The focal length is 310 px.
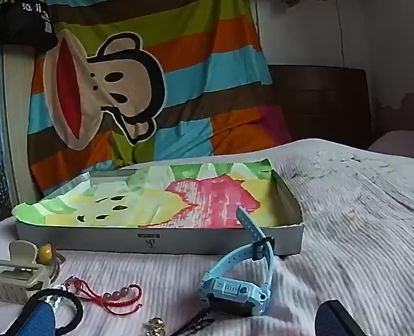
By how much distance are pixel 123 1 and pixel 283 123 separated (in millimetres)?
1171

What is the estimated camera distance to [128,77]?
1597 millimetres

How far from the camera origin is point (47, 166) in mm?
1390

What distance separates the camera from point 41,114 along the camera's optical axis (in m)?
1.41

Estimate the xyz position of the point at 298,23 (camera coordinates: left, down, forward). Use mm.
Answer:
(-563, -895, 1688)

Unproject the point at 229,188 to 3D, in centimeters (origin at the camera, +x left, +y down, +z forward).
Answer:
(-3.8, 3.3, 50.0)

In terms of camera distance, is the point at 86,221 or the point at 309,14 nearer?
the point at 86,221

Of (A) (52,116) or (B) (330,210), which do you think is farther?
(A) (52,116)

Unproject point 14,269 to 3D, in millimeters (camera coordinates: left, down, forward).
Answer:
(181, 90, 236)

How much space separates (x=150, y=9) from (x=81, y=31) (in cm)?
41.6

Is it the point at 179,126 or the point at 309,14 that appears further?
the point at 309,14

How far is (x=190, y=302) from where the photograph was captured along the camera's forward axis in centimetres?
24.2

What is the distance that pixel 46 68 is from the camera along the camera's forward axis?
1426mm

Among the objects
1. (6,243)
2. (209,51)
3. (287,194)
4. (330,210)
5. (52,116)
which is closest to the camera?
(6,243)

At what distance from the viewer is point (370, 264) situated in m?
0.24

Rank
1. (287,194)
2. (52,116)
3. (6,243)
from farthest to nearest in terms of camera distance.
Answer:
1. (52,116)
2. (287,194)
3. (6,243)

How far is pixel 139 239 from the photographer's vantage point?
30.8 cm

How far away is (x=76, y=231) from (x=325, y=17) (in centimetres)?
190.7

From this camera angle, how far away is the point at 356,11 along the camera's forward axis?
164.2 cm

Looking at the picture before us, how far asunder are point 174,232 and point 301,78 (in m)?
1.63

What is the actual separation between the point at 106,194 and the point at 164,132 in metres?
1.00

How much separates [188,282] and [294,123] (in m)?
1.59

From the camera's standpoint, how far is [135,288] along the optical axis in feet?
0.86
